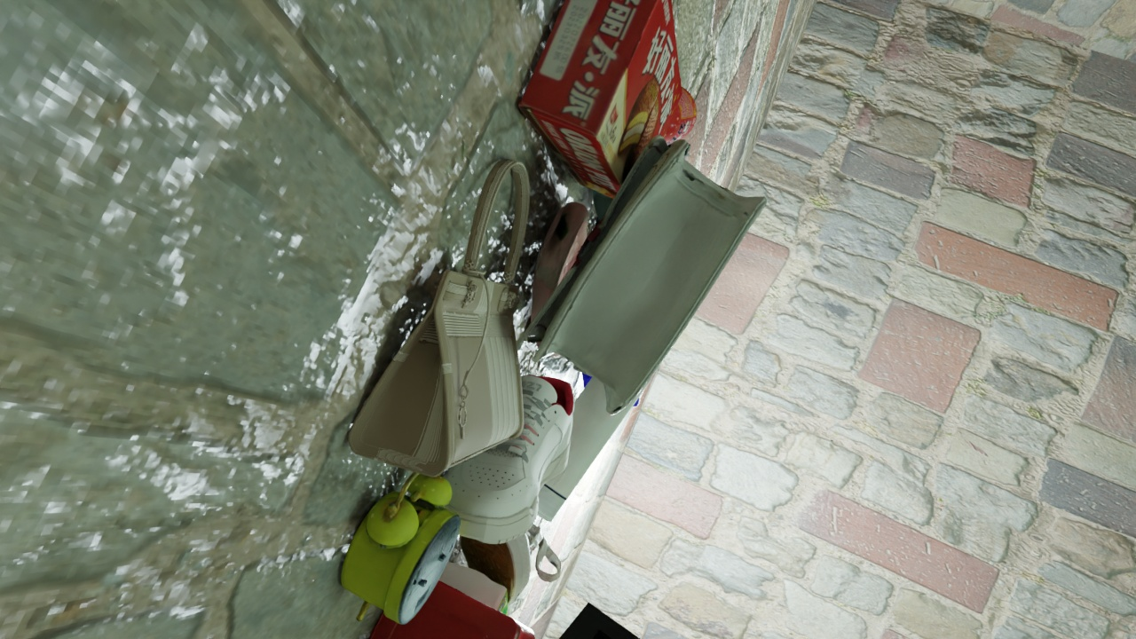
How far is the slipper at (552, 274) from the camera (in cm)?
76.4
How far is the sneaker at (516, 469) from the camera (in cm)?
72.5
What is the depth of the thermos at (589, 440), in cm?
104.9
